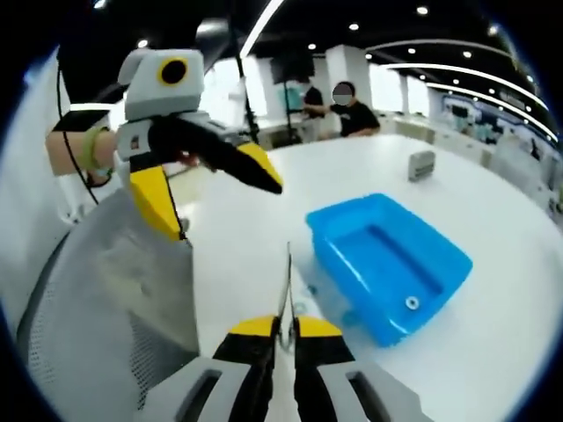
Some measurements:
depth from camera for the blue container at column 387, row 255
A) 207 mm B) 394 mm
A
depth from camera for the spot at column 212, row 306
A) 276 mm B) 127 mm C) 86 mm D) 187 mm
D
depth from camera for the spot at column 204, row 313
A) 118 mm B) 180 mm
B
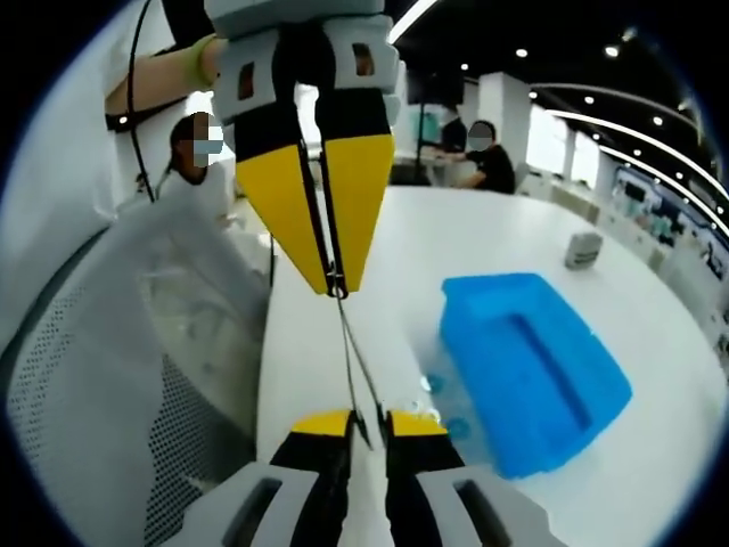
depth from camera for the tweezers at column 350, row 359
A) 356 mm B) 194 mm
B
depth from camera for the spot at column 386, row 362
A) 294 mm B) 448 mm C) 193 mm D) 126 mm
C
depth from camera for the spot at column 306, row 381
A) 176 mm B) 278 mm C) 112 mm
A
